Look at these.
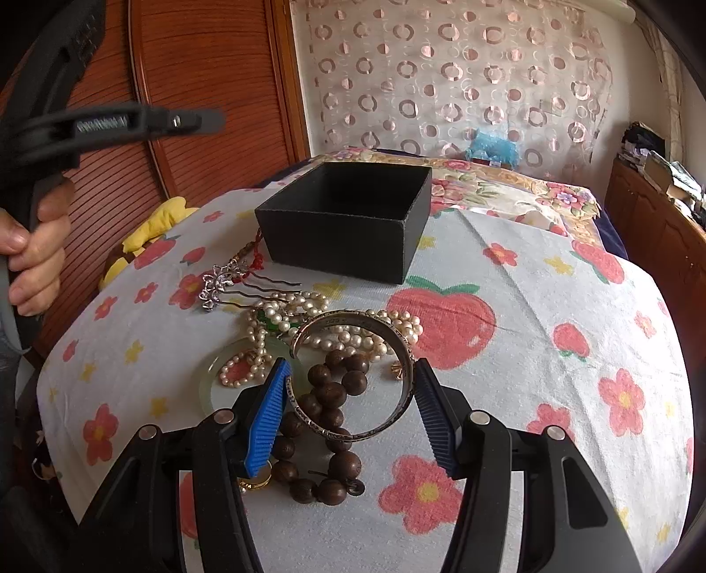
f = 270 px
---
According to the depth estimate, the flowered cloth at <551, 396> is 0.124 metres from the camera.
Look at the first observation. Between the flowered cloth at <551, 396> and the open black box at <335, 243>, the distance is 0.185 metres.
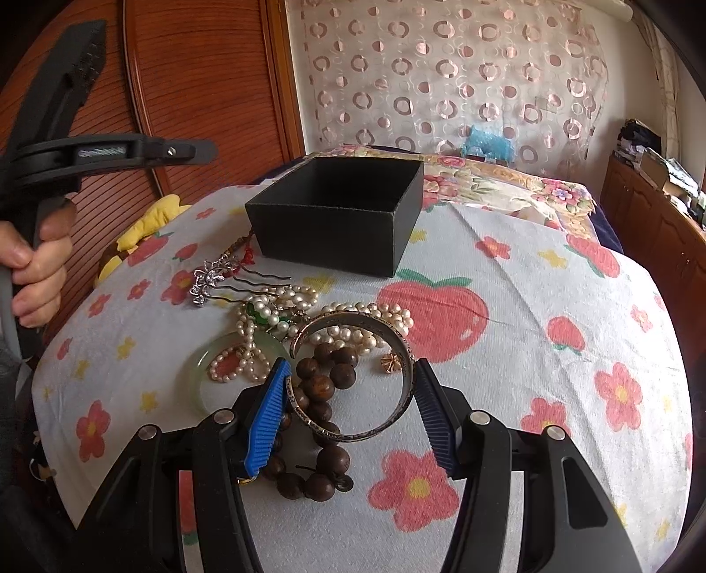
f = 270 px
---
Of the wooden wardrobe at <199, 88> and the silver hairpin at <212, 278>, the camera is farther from the wooden wardrobe.
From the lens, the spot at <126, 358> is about 0.170 metres away.
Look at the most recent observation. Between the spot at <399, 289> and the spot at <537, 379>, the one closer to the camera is the spot at <537, 379>.
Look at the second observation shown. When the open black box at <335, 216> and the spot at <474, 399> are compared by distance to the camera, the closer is the spot at <474, 399>.
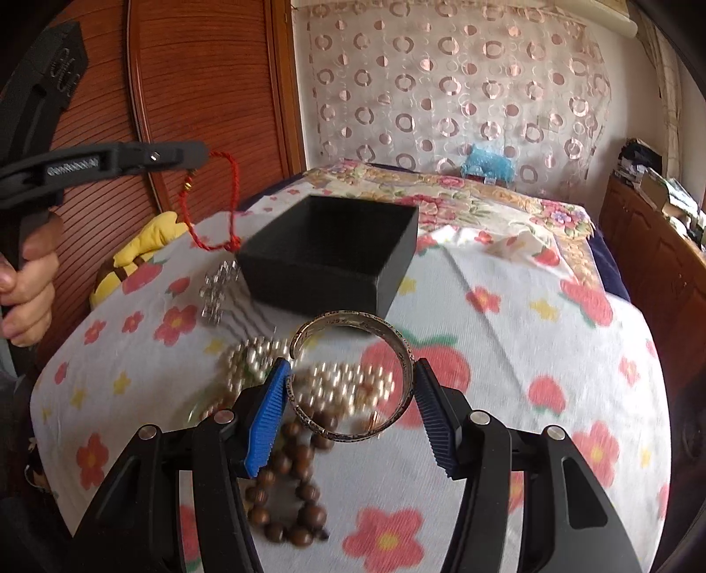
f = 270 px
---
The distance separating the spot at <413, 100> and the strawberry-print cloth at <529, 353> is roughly 1.976 metres.
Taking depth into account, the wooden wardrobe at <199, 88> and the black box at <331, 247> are 0.936 metres apart.
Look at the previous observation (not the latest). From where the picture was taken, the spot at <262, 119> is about 1.003 metres away.
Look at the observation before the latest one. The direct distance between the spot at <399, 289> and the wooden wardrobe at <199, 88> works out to 1.055 metres.
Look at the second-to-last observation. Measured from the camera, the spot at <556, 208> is 0.822 metres away.
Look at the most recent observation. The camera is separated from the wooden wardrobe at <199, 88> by 0.641 metres.
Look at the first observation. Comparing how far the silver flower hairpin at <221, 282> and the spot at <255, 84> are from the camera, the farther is the spot at <255, 84>.
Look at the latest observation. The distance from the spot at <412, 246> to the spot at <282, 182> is 1.103 metres.
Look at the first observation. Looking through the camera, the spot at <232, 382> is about 0.158 metres away.
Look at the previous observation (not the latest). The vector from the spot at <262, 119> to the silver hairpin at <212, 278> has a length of 1.142 metres.
